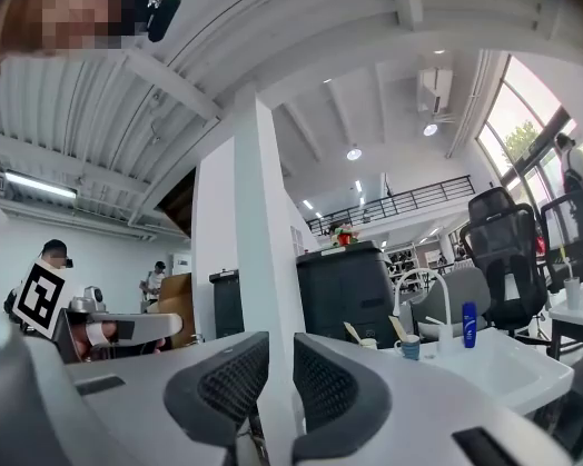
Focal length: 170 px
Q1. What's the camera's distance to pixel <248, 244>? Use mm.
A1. 806 millimeters

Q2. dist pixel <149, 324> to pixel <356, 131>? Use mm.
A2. 6649 millimeters

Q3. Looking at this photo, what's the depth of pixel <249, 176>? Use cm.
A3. 91.2 centimeters

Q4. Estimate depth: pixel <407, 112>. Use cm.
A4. 431.8 centimeters

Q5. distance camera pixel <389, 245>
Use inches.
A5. 252.0 inches

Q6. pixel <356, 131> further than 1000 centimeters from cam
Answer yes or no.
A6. no

